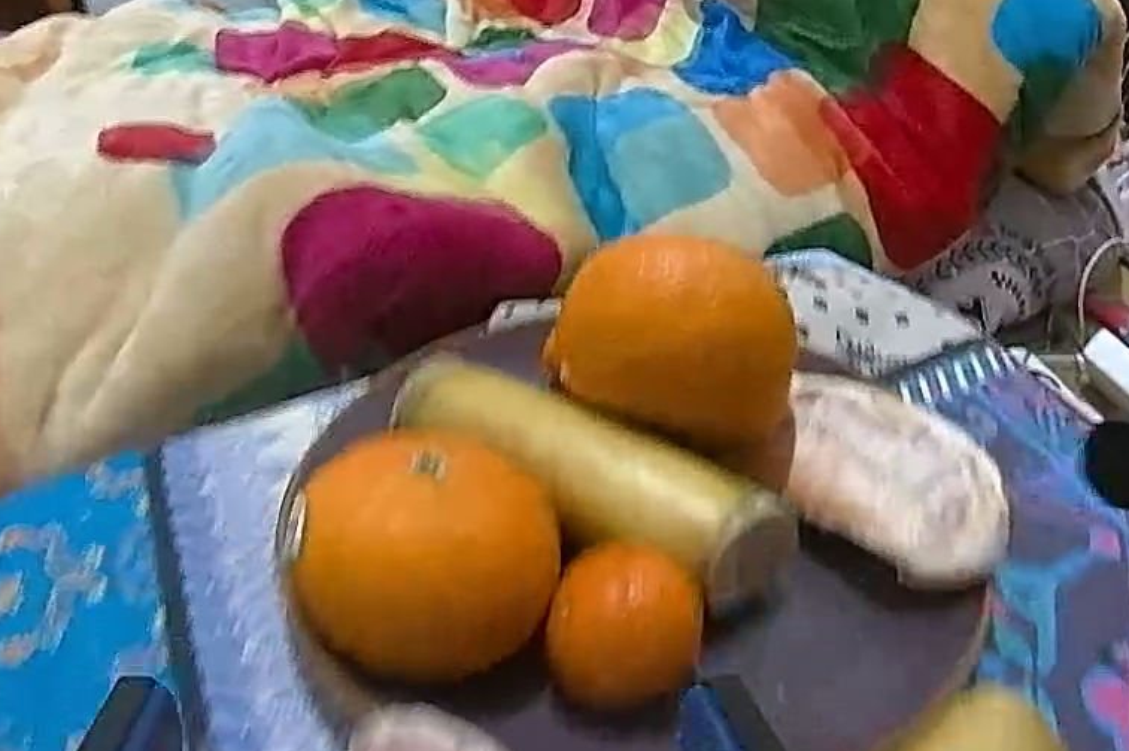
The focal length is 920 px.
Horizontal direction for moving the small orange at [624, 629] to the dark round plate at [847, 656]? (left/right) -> right
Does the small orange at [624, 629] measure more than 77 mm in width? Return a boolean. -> false
